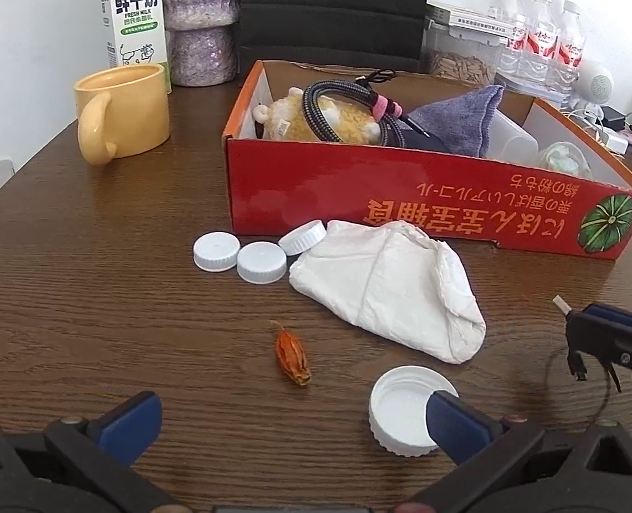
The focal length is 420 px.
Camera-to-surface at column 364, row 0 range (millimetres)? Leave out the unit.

488

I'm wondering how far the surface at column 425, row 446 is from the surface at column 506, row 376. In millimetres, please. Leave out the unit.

74

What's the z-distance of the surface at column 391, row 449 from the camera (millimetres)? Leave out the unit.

160

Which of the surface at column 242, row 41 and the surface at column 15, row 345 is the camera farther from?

surface at column 242, row 41

